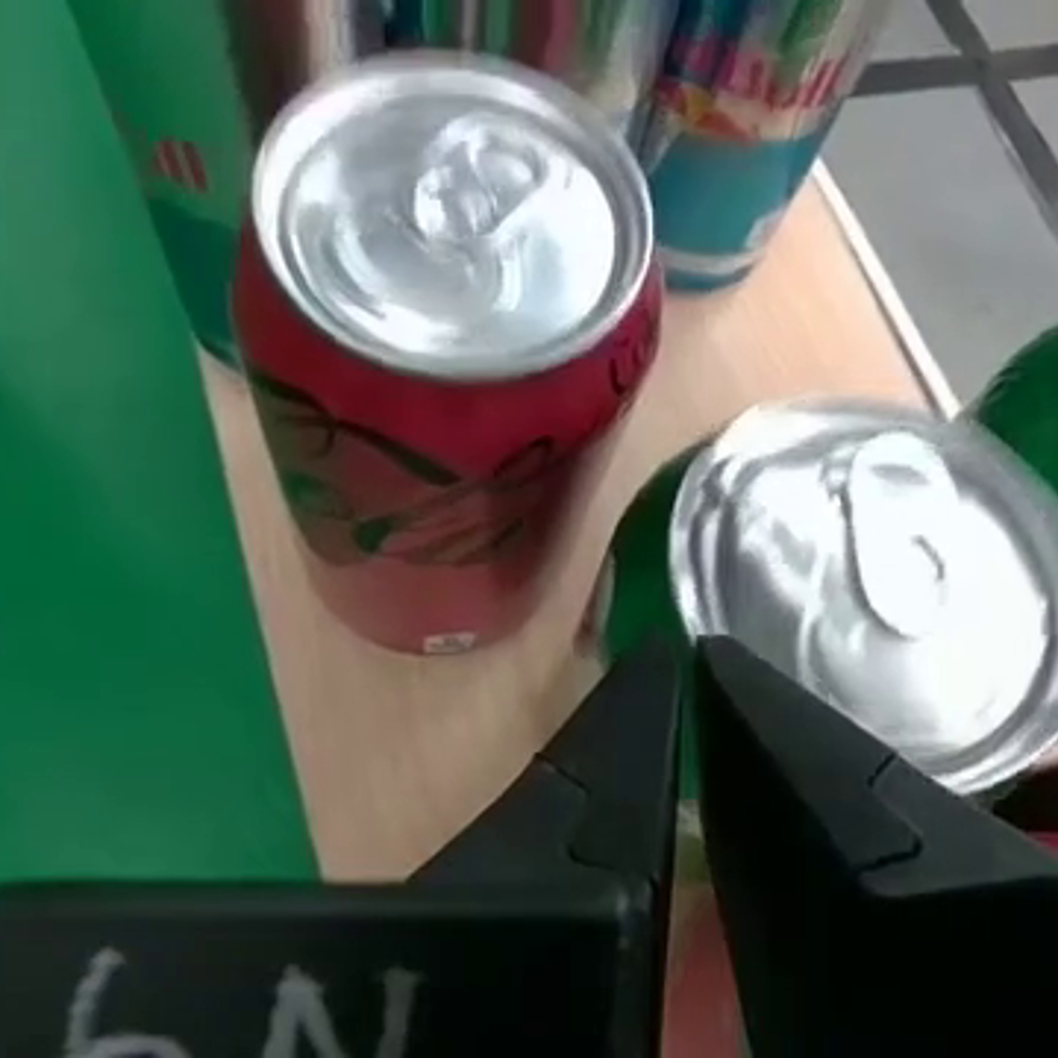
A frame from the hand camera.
If an ultrasonic sensor beside the lens pinged both, which echo would return first: the red can at <451, 283> or the blue can at <765, 63>?
A) the blue can
B) the red can
B)
If this photo were flipped top to bottom, would the red can at <451, 283> appear to the right or left of the blue can at <765, 63>?
A) left
B) right
A)
Panning a tight window horizontally from the blue can at <765, 63> toward the red can at <451, 283>: is that a pan to the left or right?
A) right
B) left
B)
After rotating the image 180 degrees, would the blue can at <765, 63> be shown higher than the red can at <451, 283>?
A) no
B) yes
A)
